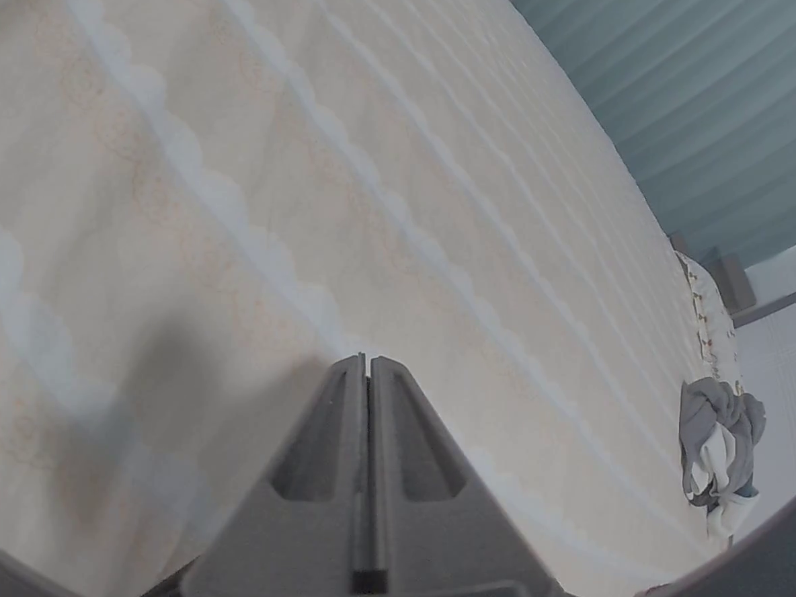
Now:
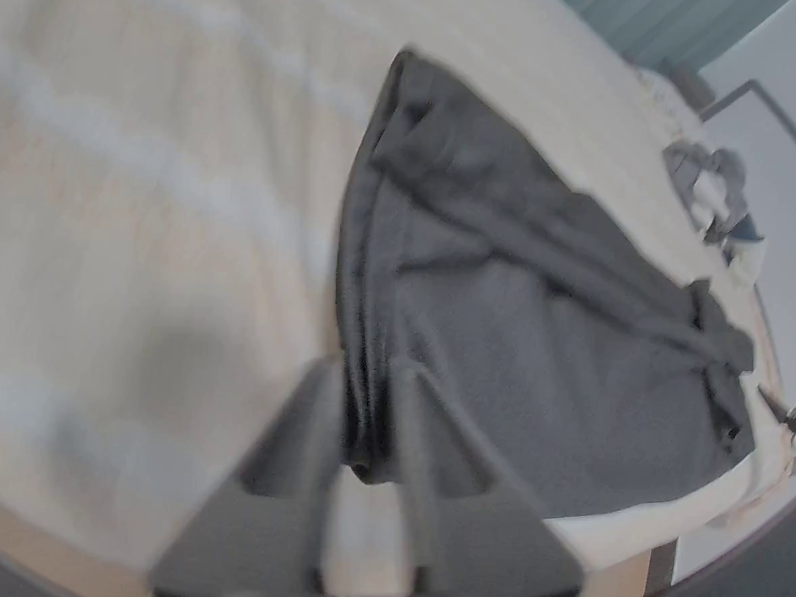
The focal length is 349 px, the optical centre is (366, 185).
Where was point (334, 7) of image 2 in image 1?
[250, 258]
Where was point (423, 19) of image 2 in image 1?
[416, 264]
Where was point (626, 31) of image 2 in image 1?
[683, 211]
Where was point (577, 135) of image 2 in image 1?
[578, 429]
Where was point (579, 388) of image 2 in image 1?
out of view
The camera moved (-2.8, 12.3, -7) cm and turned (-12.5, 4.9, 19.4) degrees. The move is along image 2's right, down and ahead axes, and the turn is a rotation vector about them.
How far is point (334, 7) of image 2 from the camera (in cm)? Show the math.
Same point in image 1: (250, 258)
Lens distortion: too large to triangulate
Depth by eye ≈ 19.7 cm
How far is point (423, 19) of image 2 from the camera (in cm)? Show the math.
Same point in image 1: (416, 264)
Lens distortion: too large to triangulate
Depth by eye ≈ 25.4 cm
